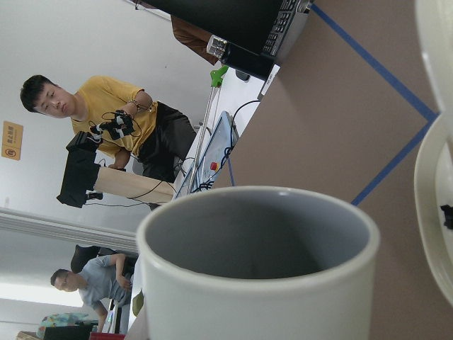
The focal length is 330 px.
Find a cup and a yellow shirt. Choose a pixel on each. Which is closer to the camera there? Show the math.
Cup: pixel (243, 262), depth ≈ 16.0 cm
Yellow shirt: pixel (104, 93), depth ≈ 194.9 cm
Comparison: 16.0 < 194.9
Closer: cup
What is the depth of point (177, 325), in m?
0.098
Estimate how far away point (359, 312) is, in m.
0.106
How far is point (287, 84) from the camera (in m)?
0.660
